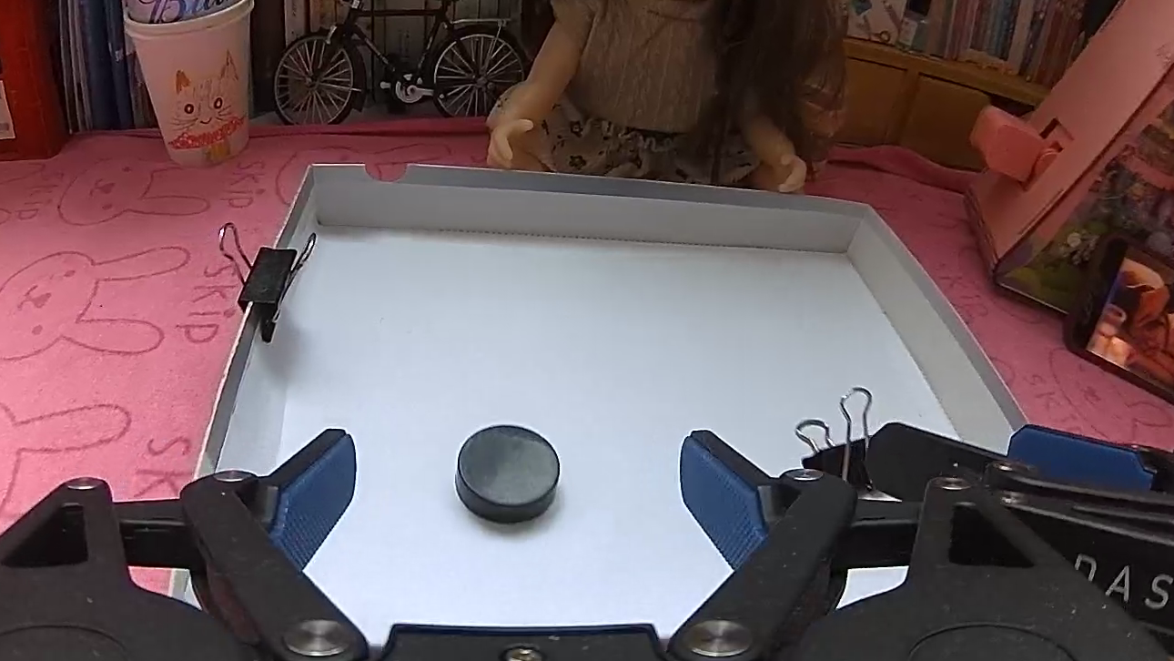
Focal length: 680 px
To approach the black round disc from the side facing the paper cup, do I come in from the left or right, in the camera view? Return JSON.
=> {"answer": "left"}
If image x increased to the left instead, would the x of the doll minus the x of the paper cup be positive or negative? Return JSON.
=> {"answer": "negative"}
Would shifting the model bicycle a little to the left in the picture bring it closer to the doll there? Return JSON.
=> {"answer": "no"}
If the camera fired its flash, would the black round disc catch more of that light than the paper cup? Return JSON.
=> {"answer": "yes"}
